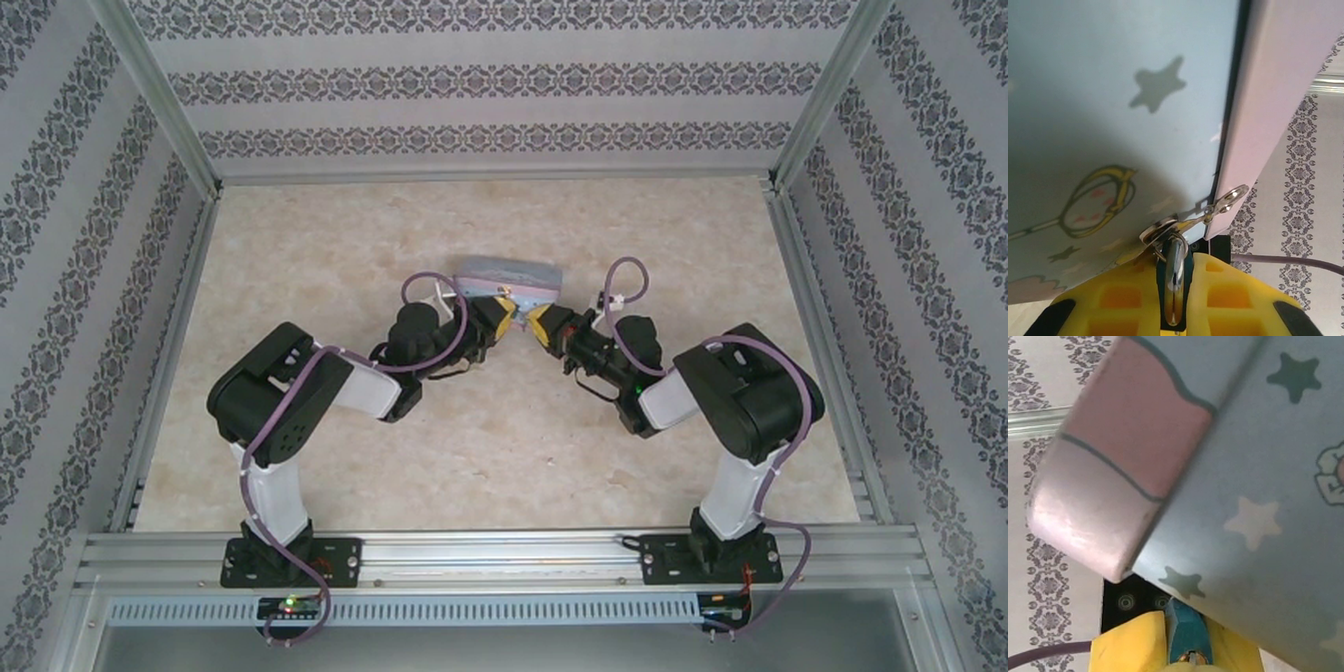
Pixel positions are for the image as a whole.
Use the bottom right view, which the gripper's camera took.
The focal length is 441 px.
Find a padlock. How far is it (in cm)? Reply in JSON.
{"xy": [1189, 633], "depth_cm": 11.5}
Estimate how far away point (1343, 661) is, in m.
0.073
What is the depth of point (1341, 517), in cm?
6.7
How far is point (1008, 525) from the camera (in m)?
0.782
